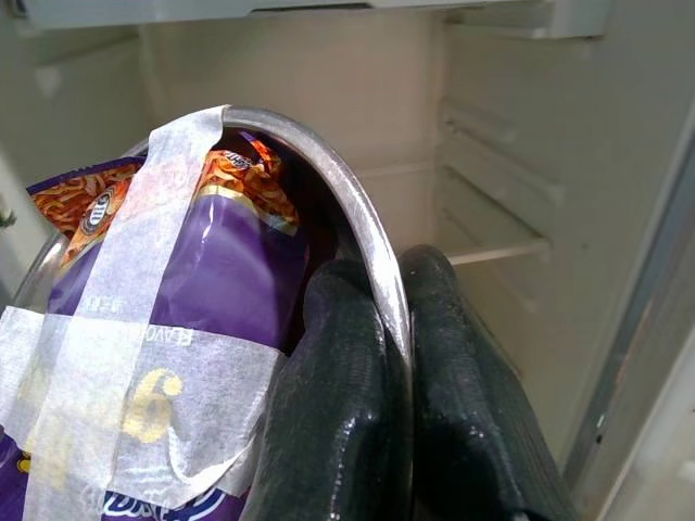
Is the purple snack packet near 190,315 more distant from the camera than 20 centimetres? No.
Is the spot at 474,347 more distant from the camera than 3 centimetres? Yes.
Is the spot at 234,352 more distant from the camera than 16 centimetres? No.
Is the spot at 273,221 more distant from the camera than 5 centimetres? Yes.
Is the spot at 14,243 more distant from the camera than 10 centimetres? Yes.
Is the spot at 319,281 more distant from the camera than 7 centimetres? Yes.
